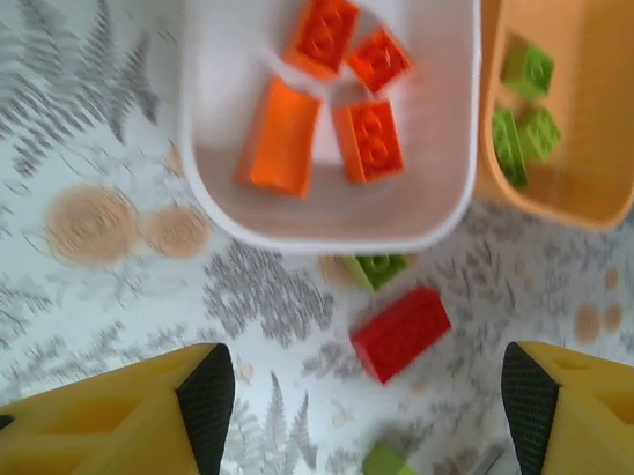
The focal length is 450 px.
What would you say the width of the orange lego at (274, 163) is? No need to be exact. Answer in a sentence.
To fit around the orange lego at (274, 163), the fingers should spread 3cm.
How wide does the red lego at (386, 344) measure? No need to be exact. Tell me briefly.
The red lego at (386, 344) measures 4cm across.
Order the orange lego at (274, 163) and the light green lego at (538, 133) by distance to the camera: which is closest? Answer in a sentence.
Weighing the orange lego at (274, 163) against the light green lego at (538, 133) for camera distance, the nearer is the orange lego.
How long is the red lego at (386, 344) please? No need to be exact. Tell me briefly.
At its longest, the red lego at (386, 344) measures roughly 7cm.
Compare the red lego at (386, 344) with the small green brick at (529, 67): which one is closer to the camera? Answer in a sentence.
Between the red lego at (386, 344) and the small green brick at (529, 67), the lens is nearest to the red lego.
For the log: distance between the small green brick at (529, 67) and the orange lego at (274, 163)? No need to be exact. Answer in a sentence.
The distance separating the small green brick at (529, 67) and the orange lego at (274, 163) is roughly 22cm.
